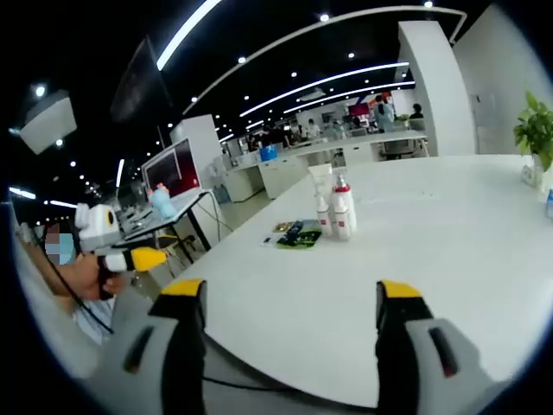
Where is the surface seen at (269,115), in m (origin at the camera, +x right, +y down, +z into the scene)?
(-0.606, -2.664, 5.085)

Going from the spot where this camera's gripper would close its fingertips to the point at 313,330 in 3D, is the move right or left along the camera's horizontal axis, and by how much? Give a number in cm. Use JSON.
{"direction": "right", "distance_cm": 2.7}

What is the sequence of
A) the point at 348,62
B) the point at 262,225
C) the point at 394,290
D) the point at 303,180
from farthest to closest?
the point at 348,62 → the point at 303,180 → the point at 262,225 → the point at 394,290

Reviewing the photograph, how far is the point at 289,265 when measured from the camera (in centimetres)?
40.4

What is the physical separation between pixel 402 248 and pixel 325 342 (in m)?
0.254

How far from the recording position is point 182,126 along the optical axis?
3737mm

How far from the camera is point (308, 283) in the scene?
1.103 ft

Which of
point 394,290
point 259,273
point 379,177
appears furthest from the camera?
point 379,177

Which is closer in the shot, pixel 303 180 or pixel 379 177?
pixel 379 177

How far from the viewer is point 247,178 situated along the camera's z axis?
12.771 ft

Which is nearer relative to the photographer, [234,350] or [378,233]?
[234,350]

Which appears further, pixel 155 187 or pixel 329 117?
pixel 329 117

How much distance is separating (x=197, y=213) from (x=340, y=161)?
363.0 centimetres

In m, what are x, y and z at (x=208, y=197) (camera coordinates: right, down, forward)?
(-0.966, -0.056, 2.029)

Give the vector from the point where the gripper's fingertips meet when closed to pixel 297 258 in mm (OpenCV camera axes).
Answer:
(10, 81, 293)

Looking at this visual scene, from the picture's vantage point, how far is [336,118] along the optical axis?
193.34 inches

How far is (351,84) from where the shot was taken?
4.528m

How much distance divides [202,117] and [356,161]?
163.49 inches

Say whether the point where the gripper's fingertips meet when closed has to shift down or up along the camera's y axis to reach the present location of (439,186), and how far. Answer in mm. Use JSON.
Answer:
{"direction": "up", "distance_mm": 115}

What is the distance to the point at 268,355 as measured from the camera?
20.0 cm

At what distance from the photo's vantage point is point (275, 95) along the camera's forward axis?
15.305 feet

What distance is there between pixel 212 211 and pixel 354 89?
5286 mm

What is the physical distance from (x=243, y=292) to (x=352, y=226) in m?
0.308

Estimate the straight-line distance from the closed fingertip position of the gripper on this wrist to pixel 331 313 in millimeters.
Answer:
187

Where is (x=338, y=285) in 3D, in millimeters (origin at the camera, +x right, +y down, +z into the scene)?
(92, 157, 305)

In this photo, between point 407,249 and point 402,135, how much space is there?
2627mm

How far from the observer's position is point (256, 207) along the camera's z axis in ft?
10.703
